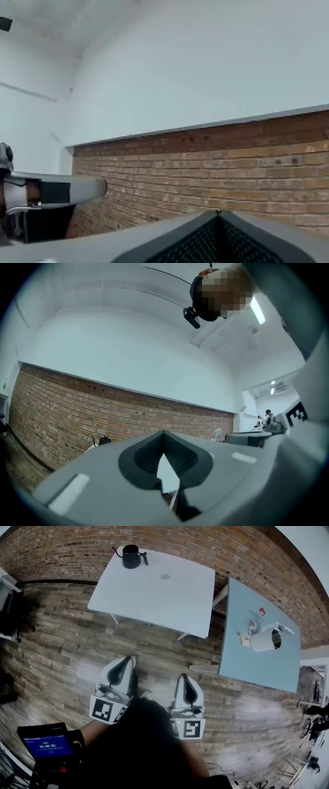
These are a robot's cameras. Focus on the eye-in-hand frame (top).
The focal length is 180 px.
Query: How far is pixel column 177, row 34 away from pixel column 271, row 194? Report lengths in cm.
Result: 126.2
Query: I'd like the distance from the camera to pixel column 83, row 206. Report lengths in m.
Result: 2.299
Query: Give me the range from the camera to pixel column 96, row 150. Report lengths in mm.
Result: 2202
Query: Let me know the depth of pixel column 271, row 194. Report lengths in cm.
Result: 77.5
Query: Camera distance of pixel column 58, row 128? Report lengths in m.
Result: 2.852
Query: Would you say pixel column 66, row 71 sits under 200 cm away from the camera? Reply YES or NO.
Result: NO.
